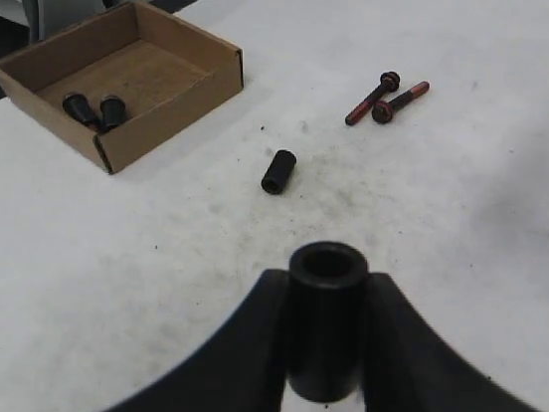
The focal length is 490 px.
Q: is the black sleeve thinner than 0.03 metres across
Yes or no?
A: Yes.
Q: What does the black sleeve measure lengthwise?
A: 0.04 metres.
